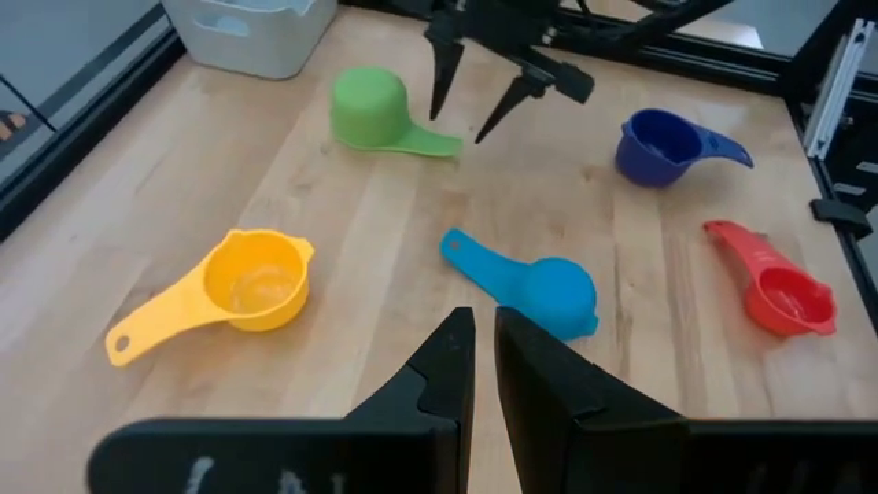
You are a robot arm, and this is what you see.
- In which lateral direction, left or right, does the dark blue handle at [720, 146] sit relative to the gripper?
= right
- Is the yellow plastic measuring cup at [242, 288] within a radius of 20 cm around the gripper fingertips? Write 1 for yes and 0 for no.
= 0
- Can you tell how far the dark blue handle at [720, 146] is from the camera, in centimeters? Roughly is fine. Number only.
= 44
